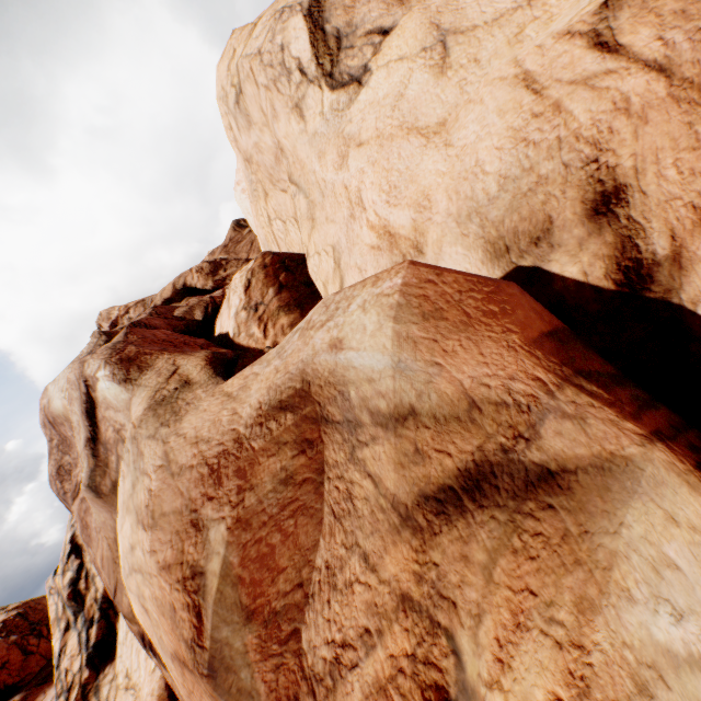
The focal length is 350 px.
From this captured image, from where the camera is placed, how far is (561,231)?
3918mm

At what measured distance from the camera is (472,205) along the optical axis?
472 cm

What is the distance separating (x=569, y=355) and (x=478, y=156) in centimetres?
305

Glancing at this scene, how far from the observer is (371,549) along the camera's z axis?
12.2ft

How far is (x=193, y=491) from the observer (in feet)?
14.4

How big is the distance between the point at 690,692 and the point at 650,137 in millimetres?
4708

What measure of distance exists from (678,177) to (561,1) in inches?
143

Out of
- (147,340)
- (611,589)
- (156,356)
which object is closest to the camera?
(611,589)

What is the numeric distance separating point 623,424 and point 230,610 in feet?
14.3

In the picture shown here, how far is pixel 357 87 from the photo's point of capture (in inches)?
280

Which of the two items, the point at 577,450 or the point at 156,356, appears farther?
the point at 156,356

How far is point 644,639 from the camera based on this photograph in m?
2.61

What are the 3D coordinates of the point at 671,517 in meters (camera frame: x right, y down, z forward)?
(2.47, 1.29, 2.70)

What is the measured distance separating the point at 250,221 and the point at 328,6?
10.2 meters

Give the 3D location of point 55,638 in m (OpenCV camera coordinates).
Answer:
(-11.01, 10.73, 13.08)

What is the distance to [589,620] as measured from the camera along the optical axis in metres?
2.79

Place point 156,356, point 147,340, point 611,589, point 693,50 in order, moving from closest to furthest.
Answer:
point 611,589 → point 693,50 → point 156,356 → point 147,340

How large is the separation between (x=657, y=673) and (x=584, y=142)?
4816mm

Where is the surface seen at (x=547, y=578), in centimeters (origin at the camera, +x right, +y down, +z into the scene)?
(169, 196, 301)

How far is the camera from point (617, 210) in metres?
3.62

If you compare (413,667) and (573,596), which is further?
(413,667)

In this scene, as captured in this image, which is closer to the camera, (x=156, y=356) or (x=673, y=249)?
(x=673, y=249)

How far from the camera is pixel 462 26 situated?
5785mm
